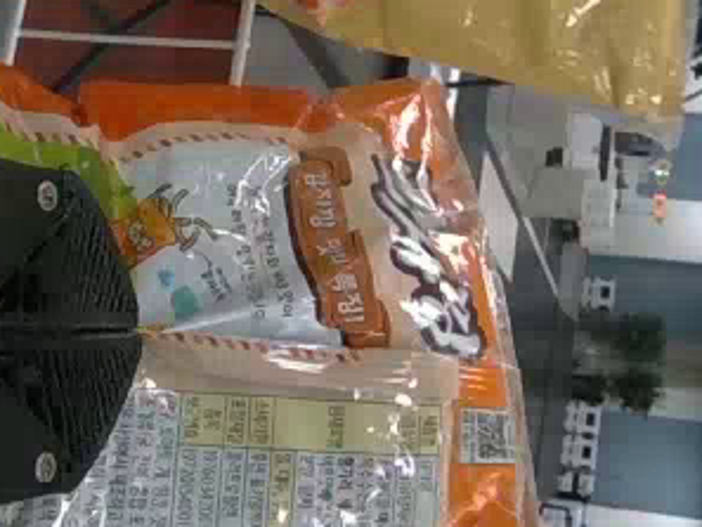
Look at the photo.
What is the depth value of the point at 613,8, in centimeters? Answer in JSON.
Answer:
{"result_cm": 21.1}
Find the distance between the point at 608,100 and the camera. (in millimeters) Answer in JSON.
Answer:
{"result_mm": 215}
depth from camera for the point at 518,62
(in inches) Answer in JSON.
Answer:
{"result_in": 8.5}
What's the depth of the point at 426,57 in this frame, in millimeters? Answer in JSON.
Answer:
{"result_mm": 225}
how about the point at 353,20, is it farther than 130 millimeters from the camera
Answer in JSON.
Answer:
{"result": true}
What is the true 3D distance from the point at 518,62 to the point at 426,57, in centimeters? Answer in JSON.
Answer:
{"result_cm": 2.3}
